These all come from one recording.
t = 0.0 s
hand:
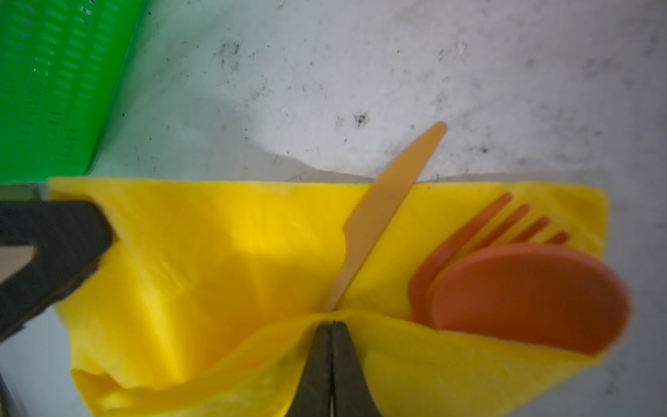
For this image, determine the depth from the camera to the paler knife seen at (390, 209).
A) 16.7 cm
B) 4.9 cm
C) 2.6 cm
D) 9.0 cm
D
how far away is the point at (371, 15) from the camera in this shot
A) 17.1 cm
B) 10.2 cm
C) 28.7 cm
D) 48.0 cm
B
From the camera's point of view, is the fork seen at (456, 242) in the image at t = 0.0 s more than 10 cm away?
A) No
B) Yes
A
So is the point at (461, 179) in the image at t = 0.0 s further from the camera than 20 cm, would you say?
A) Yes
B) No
B
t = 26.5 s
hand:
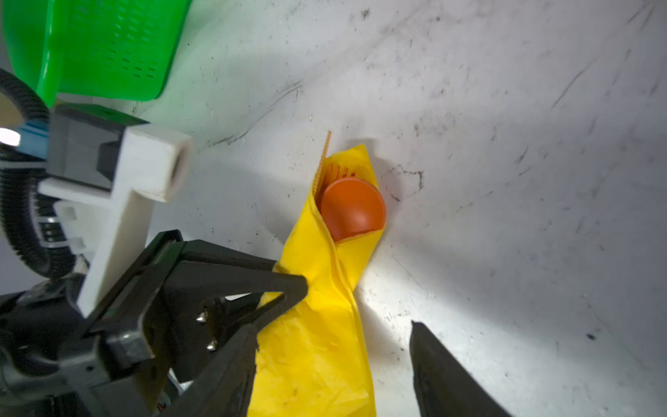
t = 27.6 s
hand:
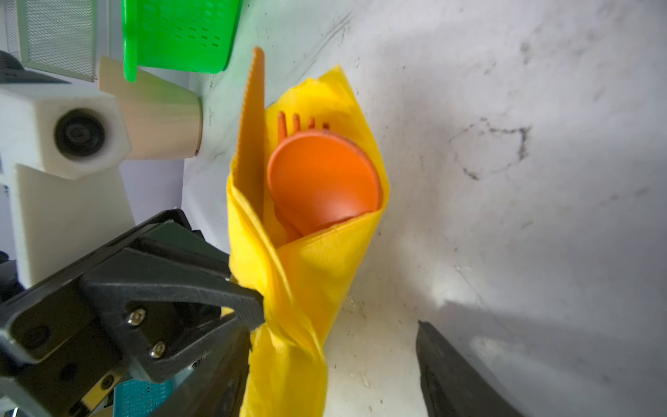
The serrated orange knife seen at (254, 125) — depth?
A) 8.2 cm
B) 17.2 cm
A
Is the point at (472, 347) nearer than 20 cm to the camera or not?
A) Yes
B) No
A
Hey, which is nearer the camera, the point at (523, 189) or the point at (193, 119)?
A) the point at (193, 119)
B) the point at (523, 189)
B
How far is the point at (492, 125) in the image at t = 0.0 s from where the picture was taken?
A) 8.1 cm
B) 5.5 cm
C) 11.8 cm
A
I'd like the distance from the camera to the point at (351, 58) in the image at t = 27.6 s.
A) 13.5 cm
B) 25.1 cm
A
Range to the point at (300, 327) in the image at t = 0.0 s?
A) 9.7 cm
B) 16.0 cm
A
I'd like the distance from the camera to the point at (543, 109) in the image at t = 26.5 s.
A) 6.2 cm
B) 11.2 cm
B
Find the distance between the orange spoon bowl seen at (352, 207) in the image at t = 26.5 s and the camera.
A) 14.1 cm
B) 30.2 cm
A
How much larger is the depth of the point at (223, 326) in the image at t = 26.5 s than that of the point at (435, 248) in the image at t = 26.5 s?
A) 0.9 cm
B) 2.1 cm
B
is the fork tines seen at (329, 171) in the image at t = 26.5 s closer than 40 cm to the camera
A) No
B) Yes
B
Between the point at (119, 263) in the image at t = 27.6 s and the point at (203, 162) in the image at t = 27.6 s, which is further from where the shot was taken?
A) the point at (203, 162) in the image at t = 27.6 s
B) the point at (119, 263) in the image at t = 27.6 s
A
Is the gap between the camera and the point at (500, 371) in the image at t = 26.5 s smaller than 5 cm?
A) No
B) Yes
A
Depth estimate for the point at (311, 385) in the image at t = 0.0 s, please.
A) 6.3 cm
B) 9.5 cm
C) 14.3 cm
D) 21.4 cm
A
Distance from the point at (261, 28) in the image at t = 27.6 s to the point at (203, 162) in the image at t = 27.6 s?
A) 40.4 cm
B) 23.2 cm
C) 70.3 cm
B
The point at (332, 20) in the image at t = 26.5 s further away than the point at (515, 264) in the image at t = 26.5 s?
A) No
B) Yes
B
